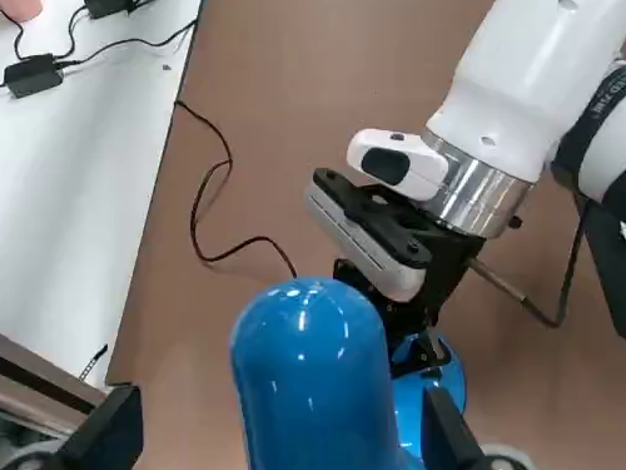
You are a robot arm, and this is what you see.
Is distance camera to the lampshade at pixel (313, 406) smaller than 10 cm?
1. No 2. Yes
1
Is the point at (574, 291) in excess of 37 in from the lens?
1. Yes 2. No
2
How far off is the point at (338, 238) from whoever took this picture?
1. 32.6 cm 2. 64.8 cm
1
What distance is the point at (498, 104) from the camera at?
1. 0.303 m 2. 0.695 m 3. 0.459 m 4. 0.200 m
1
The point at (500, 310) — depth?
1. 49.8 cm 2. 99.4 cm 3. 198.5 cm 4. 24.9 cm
1
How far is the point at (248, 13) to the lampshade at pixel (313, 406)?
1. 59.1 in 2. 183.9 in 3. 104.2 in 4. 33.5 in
4
